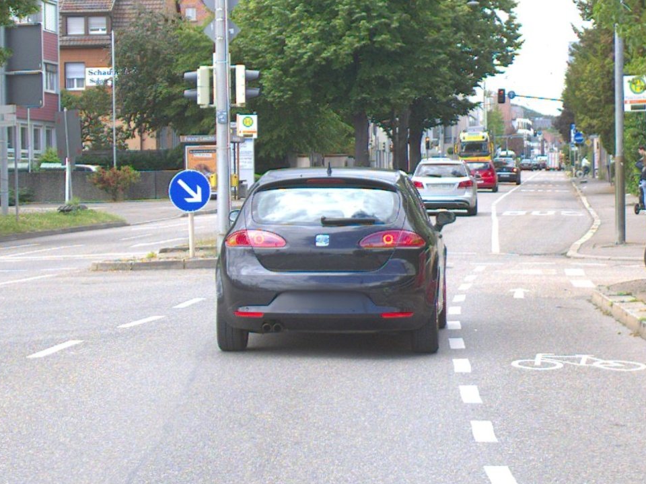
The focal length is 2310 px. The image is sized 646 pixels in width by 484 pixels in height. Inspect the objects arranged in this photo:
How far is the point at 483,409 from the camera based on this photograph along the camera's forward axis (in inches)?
560

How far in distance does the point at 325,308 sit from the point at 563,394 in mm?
2331

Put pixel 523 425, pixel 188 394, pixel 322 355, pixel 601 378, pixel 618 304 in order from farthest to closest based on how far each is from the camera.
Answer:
pixel 618 304, pixel 322 355, pixel 601 378, pixel 188 394, pixel 523 425

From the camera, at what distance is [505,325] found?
20.9 meters

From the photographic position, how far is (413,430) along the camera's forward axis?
13.1 meters

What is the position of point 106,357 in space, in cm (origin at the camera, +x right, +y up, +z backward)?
(-164, -86, -1743)

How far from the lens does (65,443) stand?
40.2 ft

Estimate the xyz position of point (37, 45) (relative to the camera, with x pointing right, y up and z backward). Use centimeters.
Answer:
(-721, 493, -5807)

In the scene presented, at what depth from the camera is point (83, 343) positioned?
1856 centimetres

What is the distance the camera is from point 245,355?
17515 millimetres

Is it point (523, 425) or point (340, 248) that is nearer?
point (523, 425)

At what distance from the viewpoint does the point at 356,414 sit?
544 inches

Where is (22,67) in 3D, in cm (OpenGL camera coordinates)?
(-758, 438, -5802)

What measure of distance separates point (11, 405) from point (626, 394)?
3.98 meters

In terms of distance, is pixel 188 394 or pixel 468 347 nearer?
pixel 188 394

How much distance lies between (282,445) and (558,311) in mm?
10695

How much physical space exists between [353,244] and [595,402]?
2909 mm

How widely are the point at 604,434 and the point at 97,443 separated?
9.40 ft

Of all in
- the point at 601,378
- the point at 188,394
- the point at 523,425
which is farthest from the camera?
the point at 601,378

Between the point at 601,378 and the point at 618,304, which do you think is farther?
the point at 618,304

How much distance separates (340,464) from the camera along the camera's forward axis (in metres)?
11.6

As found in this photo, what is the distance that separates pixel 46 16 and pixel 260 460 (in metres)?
37.0

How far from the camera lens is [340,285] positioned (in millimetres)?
16830
